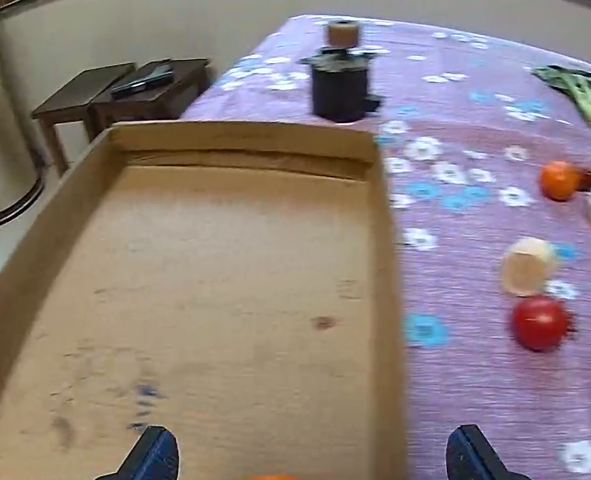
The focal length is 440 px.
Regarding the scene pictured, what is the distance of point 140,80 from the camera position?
1.27 m

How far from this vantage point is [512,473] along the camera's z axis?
7.8cm

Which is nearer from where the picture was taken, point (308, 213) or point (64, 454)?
point (64, 454)

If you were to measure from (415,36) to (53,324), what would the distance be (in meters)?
0.63

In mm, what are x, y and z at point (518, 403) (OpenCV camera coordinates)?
(111, 77, 185)

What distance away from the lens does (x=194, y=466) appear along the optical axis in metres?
0.16

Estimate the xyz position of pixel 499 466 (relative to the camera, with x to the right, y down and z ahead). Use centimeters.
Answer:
(4.6, 5.0, 8.1)

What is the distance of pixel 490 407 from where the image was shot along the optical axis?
186 mm

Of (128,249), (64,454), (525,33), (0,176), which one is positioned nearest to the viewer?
(64,454)

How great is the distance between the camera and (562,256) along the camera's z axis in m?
0.26

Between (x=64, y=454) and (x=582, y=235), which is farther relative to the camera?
(x=582, y=235)

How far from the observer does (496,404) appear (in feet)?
0.61

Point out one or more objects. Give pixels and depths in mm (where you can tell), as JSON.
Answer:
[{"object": "cardboard tray", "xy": [255, 249], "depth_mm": 262}, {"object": "purple cloth", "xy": [511, 454]}]

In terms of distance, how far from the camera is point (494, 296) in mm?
237

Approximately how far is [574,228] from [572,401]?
0.500 ft

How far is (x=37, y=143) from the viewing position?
1.79 m

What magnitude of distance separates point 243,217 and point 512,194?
204 mm

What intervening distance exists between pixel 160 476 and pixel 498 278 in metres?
0.22
